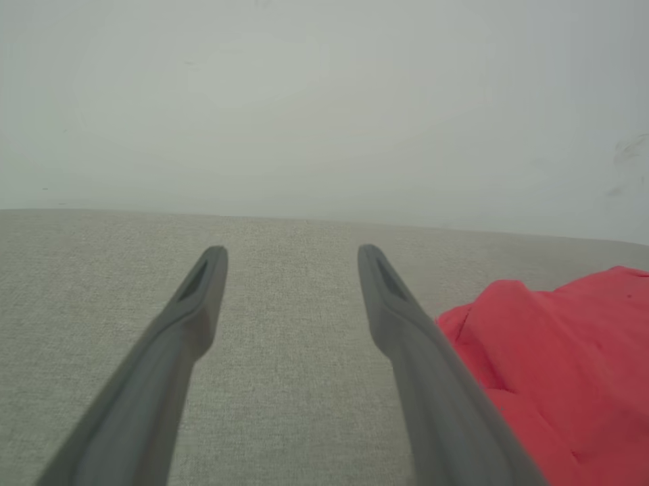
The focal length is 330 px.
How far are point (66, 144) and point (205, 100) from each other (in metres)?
0.26

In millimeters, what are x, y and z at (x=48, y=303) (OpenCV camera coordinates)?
(-220, 49, 244)

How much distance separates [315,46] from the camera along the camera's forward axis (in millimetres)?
494

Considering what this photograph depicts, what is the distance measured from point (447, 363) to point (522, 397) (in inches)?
6.84

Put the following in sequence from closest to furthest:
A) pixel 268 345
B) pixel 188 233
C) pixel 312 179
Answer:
pixel 268 345 < pixel 188 233 < pixel 312 179

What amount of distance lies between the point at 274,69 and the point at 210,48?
10.0 cm

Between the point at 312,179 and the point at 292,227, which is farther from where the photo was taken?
the point at 312,179

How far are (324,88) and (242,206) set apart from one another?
25.9 centimetres

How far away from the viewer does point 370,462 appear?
188 millimetres

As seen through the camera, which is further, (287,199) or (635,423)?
(287,199)

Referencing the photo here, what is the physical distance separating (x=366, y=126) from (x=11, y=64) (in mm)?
568

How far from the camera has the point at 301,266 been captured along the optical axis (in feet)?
1.10

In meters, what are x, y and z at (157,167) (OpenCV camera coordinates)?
(-0.296, -0.135, 0.559)

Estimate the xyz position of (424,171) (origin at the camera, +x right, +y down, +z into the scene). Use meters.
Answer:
(0.188, -0.136, 0.632)

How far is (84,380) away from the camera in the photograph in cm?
19.8

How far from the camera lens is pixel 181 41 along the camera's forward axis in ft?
1.52

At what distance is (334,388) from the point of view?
222mm

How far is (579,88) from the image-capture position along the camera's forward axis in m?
0.59

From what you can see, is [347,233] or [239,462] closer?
[239,462]

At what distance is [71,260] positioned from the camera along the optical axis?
0.960 feet

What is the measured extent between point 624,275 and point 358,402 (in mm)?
269

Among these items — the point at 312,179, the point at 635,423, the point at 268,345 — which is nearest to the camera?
the point at 635,423

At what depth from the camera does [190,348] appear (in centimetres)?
7.5
